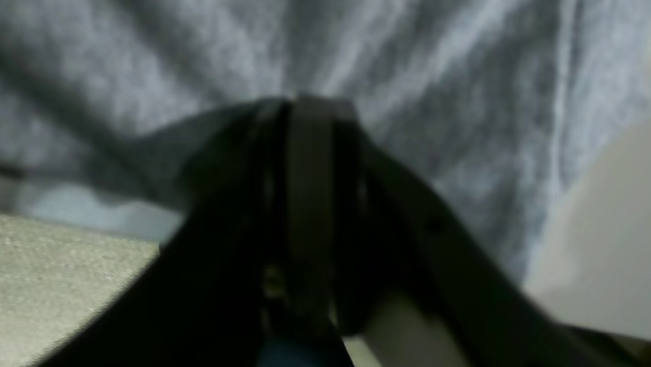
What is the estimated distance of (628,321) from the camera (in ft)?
0.64

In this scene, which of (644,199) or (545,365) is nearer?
(545,365)

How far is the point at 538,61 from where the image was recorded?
11.4cm

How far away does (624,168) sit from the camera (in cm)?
15.3

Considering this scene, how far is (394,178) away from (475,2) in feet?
0.14

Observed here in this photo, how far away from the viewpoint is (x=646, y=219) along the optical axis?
0.555 ft

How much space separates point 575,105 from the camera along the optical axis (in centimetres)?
12.1

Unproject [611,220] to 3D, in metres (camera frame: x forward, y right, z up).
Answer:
(0.163, 0.085, -0.011)

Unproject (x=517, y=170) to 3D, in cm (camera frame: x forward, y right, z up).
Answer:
(11.7, 4.1, 0.3)

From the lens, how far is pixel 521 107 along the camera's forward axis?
11.3 cm

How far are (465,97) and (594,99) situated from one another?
0.120 feet

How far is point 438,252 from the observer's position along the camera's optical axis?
0.250 feet

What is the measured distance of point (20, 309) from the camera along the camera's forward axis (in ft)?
3.13

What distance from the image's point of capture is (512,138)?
0.11m

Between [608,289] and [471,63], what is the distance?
11.1 centimetres

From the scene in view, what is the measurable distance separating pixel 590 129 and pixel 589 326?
3.47 inches

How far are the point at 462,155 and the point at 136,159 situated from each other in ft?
0.21

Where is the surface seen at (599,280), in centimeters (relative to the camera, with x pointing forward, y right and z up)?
(17.6, 8.8, -3.1)
